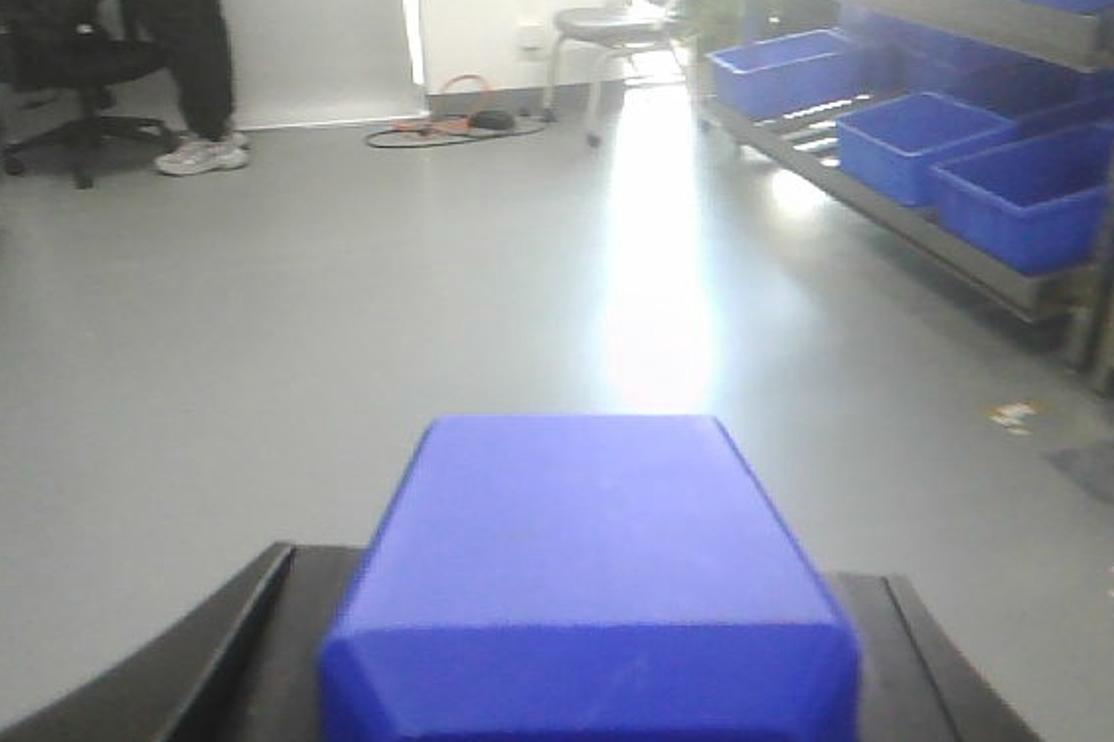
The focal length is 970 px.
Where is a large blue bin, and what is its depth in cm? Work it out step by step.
Pixel: (587, 667)
Edge pixels: (320, 675), (856, 675)
Span in pixels = 856 - 320 = 536 px
Actual span ≈ 4.2 cm
Distance = focal length * actual span / span in pixels = 970 * 4.2 / 536 = 7.6 cm
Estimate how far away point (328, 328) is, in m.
2.422
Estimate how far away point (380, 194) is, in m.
3.278
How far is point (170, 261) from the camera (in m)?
2.816
